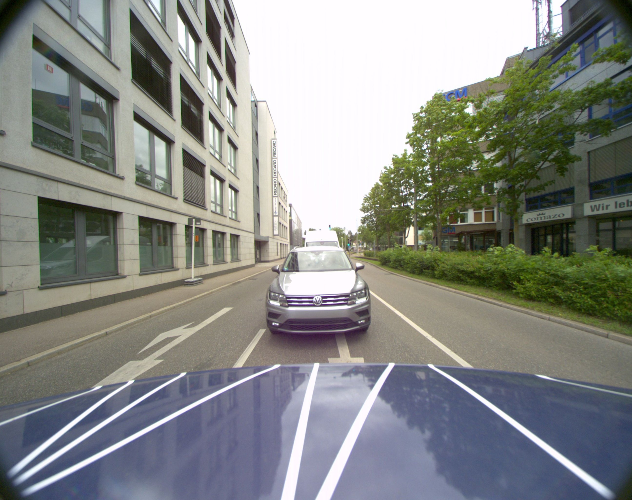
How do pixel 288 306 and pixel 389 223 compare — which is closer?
pixel 288 306

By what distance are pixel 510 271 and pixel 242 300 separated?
849 cm

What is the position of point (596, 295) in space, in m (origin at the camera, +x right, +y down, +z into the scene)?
(5.46, 0.83, 4.34)

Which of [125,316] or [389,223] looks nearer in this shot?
[125,316]

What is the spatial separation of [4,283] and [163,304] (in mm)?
3238

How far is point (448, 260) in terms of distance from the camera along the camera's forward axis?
9.89 metres

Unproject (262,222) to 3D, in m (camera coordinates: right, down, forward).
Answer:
(-6.96, -3.78, 28.44)

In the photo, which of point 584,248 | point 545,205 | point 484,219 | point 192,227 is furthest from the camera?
point 484,219

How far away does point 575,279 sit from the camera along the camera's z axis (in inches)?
202

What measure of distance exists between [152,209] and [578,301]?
12489mm

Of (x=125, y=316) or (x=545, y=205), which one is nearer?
(x=125, y=316)

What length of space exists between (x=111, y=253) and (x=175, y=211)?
3334mm

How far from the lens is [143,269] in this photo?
8.06 m

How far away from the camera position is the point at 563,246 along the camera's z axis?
53.5 ft

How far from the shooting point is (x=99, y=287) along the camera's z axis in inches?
244

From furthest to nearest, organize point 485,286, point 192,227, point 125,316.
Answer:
point 192,227 > point 485,286 > point 125,316

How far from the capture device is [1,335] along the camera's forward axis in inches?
168

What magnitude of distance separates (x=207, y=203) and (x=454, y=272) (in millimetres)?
12646

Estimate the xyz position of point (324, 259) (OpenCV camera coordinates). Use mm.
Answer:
(166, 156, 5103)

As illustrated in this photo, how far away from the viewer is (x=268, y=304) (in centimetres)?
375

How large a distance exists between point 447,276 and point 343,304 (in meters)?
8.18

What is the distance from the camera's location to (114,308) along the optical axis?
21.6 ft

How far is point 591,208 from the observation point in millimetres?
12188
